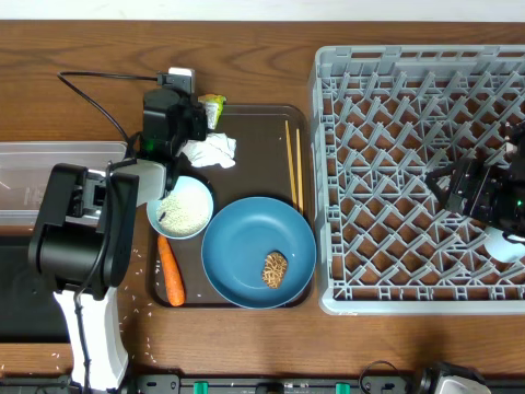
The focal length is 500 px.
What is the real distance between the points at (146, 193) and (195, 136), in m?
0.247
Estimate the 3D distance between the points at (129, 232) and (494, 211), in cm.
41.9
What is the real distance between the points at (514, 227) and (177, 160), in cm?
47.6
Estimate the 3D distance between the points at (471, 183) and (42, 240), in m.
0.491
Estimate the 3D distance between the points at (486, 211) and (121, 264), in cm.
42.1
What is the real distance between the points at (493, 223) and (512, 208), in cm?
4.1
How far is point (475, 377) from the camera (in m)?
0.698
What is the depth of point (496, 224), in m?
0.586
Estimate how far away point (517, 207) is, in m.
0.542
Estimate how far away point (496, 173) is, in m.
0.571
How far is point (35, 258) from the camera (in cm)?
52.5
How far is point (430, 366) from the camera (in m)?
0.729
